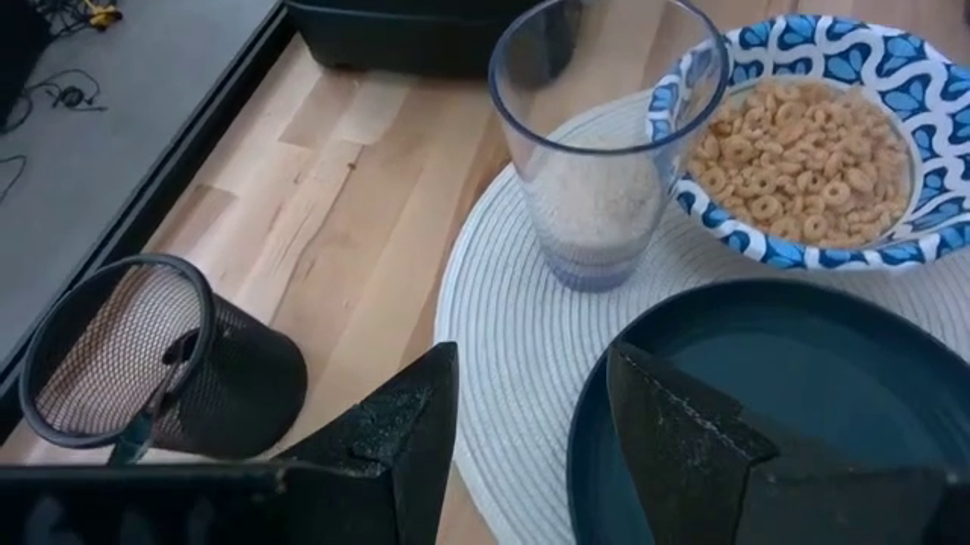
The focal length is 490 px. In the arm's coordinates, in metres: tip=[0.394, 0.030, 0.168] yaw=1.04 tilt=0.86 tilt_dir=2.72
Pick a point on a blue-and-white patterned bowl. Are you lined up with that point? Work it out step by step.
Blue-and-white patterned bowl: at (846, 52)
Where the gripper would land if lowered straight down: (552, 467)
Offset right in the picture ≈ 0.200 m
Offset up in the picture ≈ 0.236 m
Picture right, in the arm's axes = (cos(yaw), sin(yaw)) = (cos(1.04), sin(1.04)) = (0.506, 0.862)
Picture up, in the arm's axes = (-sin(yaw), cos(yaw)) = (-0.862, 0.506)
Move = offset right × picture right + offset up × picture up = 0.200 × (0.506, 0.862) + 0.236 × (-0.862, 0.506) = (-0.102, 0.292) m
New position = tip + move = (0.394, 0.030) + (-0.102, 0.292) = (0.292, 0.322) m
Distance to move = √((-0.102)² + 0.292²) = 0.309 m
Lined up (within 0.02 m)? 0.309 ≥ 0.02, so no
